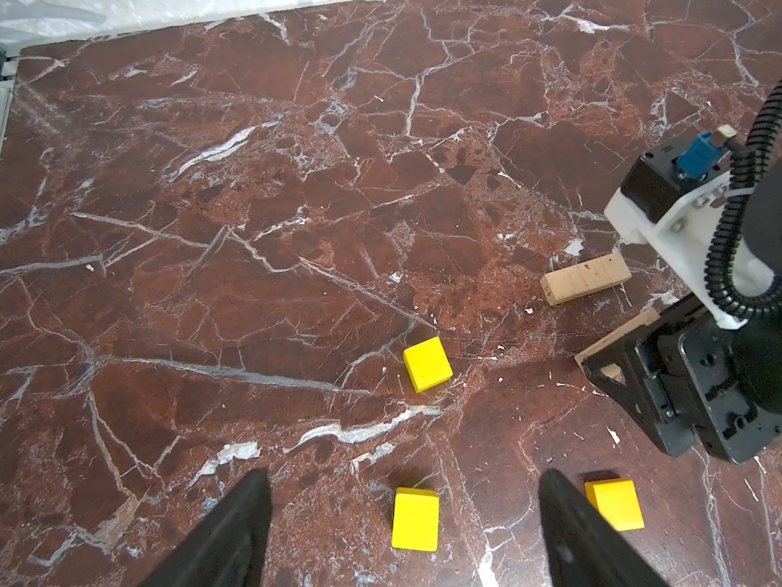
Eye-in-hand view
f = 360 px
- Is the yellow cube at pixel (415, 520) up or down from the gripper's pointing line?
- down
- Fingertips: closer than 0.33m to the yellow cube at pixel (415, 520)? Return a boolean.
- true
